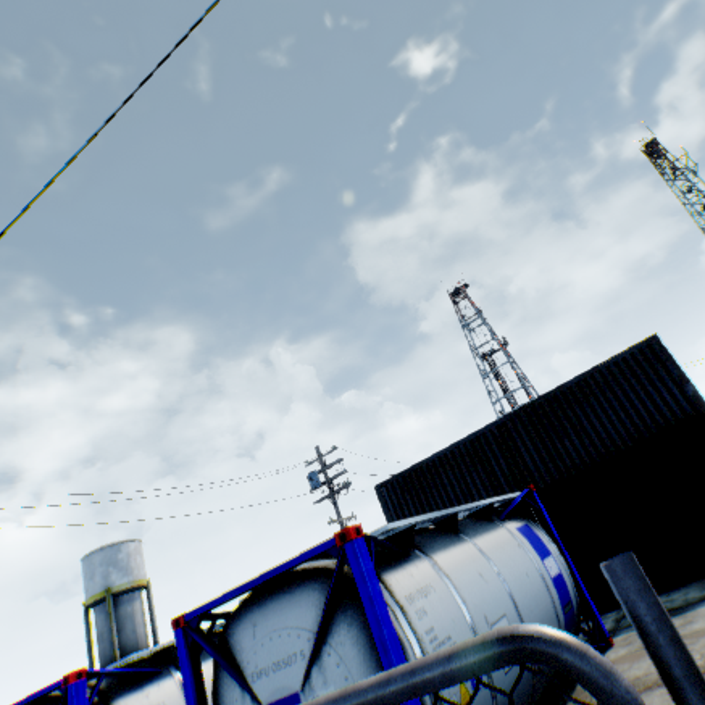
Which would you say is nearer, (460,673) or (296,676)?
(460,673)

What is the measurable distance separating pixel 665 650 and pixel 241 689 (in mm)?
6438

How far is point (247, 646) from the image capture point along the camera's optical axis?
6.35m

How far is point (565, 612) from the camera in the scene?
9310 millimetres

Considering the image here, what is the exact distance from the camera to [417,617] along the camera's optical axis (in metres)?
5.94

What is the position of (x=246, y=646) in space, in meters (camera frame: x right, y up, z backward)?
(-1.18, -3.32, -6.36)

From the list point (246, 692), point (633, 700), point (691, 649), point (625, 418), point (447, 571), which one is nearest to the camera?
point (633, 700)

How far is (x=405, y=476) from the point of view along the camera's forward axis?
2133 cm

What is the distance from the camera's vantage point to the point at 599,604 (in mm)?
13187

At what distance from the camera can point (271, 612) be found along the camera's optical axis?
6266 millimetres

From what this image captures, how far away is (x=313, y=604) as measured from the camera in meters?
5.97

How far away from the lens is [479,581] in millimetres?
7429

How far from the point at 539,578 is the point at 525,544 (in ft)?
2.01

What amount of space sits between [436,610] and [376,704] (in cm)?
554

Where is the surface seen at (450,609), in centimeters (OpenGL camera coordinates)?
(121, -304, -649)

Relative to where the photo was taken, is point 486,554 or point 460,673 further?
point 486,554

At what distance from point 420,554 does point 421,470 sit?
46.4ft

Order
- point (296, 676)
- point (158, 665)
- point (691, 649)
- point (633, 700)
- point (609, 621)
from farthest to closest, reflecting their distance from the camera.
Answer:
point (609, 621), point (158, 665), point (691, 649), point (296, 676), point (633, 700)

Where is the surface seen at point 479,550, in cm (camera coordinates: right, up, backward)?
(198, -300, -816)

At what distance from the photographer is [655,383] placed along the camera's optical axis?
1662cm

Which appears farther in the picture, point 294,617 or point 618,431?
point 618,431

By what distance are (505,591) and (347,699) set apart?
7.37m

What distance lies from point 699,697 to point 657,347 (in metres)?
18.4
